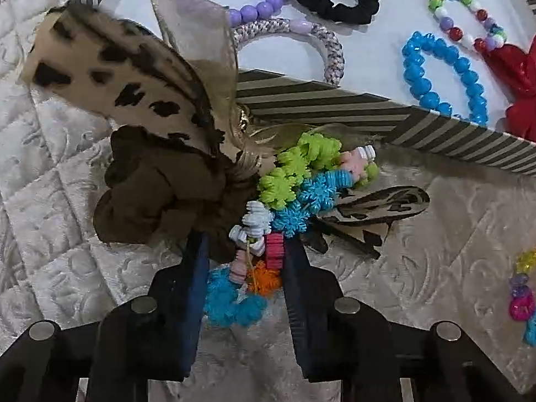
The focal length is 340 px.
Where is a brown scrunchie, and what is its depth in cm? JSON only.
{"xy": [175, 191], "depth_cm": 10.4}
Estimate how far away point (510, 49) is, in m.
0.174
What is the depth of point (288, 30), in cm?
16.2
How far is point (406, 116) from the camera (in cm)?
12.1
